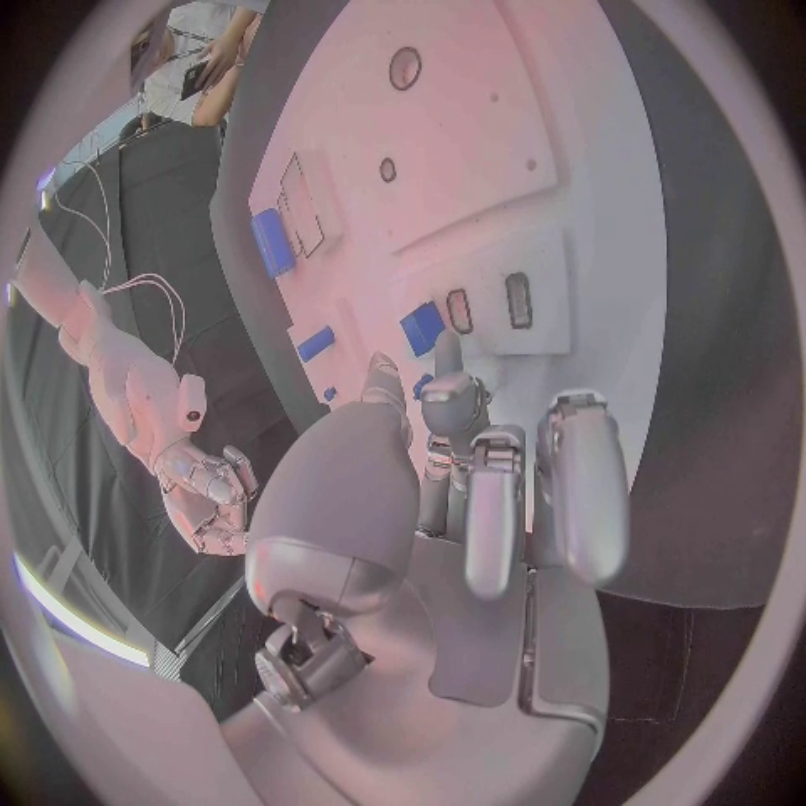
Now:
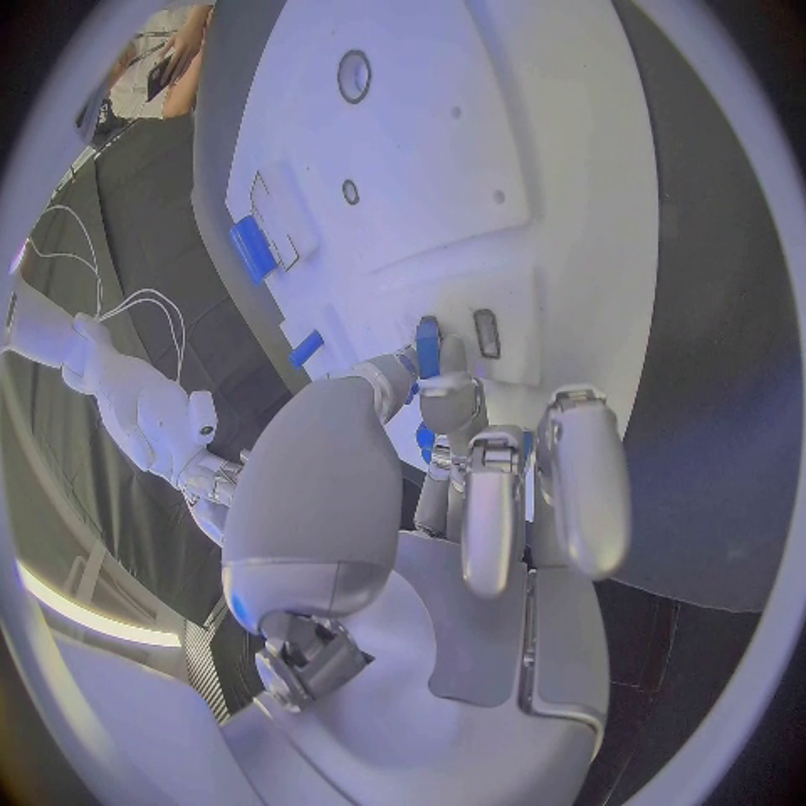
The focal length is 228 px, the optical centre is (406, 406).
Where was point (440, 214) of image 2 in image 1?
[476, 182]
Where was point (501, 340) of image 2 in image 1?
[533, 306]
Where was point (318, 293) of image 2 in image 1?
[334, 286]
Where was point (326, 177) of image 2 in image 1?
[363, 159]
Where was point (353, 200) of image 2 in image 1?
[389, 177]
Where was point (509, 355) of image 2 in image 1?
[540, 322]
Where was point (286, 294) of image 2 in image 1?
[298, 295]
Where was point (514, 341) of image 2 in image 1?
[545, 305]
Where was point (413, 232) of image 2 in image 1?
[448, 202]
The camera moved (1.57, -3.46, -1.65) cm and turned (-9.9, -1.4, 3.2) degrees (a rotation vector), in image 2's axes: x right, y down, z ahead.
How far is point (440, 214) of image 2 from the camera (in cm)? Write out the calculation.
Same point in image 1: (476, 182)
Lens distortion: too large to triangulate
Depth by eye ≈ 8.8 cm
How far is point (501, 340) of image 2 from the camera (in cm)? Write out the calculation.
Same point in image 1: (533, 306)
Lens distortion: too large to triangulate
Depth by eye ≈ 10.9 cm
